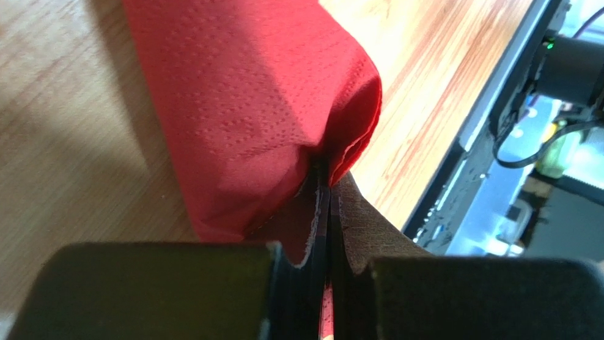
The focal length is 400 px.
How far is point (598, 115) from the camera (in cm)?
36.4
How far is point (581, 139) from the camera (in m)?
3.867
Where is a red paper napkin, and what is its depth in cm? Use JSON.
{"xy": [261, 74], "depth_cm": 8.8}
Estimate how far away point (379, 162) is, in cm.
20.0
